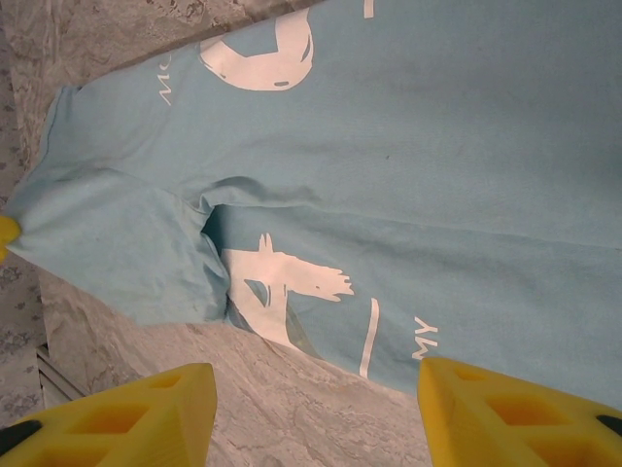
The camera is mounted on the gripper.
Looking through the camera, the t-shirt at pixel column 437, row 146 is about 18.3 centimeters away.
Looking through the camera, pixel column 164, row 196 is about 30.0 centimeters away.
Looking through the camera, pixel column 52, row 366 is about 60.7 centimeters away.
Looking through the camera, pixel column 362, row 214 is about 21.4 centimeters away.
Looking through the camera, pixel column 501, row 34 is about 16.0 centimeters away.
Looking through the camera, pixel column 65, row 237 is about 33.5 centimeters away.
